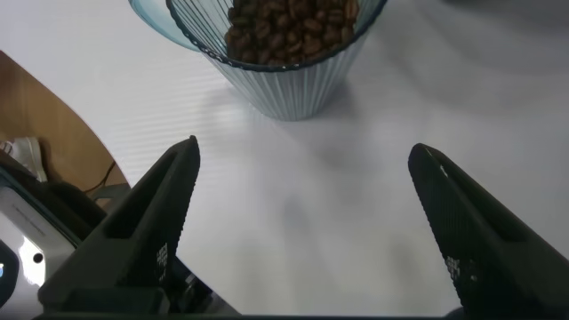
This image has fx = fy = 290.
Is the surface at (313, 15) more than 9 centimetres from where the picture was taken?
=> Yes
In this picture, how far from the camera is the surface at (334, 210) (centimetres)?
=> 19.8
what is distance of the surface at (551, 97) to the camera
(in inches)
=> 7.6
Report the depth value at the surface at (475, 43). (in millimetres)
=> 200
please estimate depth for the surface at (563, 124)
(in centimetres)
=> 19.2
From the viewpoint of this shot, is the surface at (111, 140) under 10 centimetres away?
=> No
